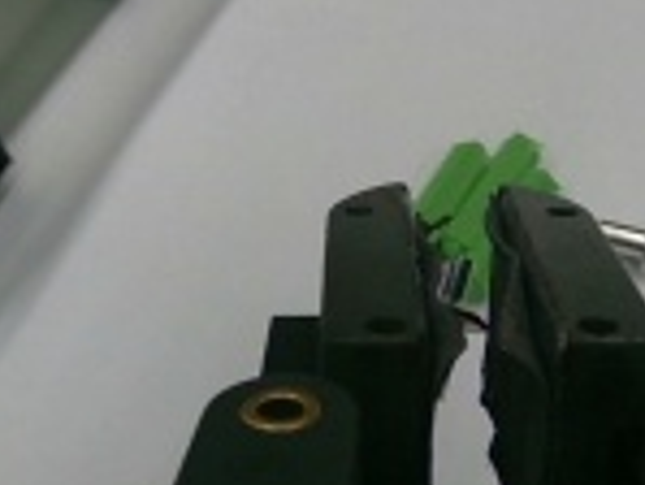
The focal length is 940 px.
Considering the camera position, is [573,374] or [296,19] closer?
[573,374]

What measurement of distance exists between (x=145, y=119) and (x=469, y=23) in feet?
0.213

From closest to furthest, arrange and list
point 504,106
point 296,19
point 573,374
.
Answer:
point 573,374 → point 504,106 → point 296,19

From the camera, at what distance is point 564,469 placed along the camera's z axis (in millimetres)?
82

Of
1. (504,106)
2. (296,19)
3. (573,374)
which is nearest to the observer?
(573,374)

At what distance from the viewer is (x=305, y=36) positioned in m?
0.188

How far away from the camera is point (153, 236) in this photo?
167 mm

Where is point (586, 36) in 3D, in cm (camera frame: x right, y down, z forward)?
(5.0, -3.9, 17.8)

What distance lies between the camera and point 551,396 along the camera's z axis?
81 millimetres

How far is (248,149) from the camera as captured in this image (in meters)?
0.174

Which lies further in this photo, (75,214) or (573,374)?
(75,214)

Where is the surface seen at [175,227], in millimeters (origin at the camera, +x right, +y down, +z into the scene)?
(-25, -2, 167)

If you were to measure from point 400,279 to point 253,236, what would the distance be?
0.250ft

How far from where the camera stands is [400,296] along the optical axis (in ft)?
0.286

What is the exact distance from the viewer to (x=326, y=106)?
178 mm

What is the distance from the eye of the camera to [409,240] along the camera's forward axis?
3.84 inches

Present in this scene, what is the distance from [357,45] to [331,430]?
0.125 metres

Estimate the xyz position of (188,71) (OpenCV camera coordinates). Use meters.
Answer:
(-0.026, -0.033, 0.188)

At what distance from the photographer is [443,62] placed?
0.588 ft

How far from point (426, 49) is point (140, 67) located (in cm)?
5.6

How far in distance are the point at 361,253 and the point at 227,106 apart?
0.092 m

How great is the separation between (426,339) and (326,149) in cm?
9.3

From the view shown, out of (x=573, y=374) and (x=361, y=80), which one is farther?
(x=361, y=80)
